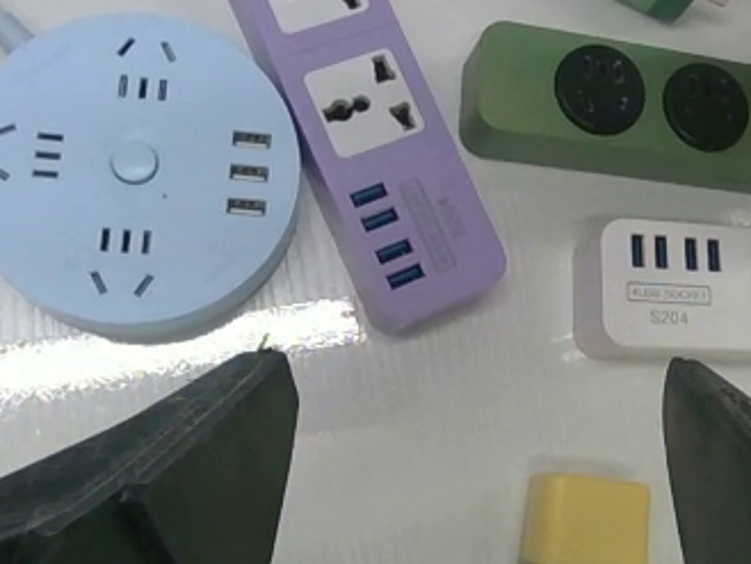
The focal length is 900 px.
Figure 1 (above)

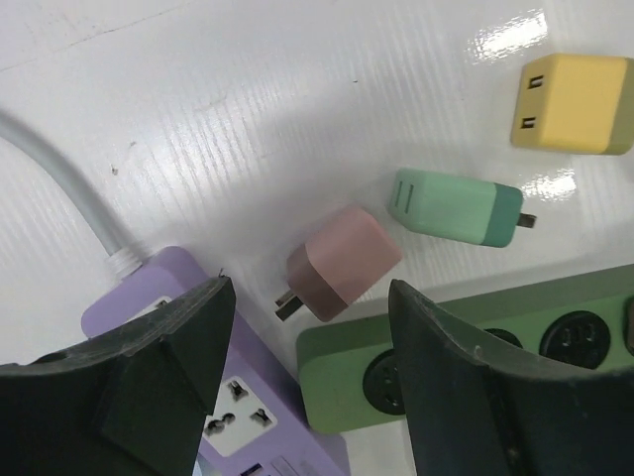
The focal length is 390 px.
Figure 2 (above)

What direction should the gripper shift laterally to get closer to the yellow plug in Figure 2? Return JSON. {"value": "right"}
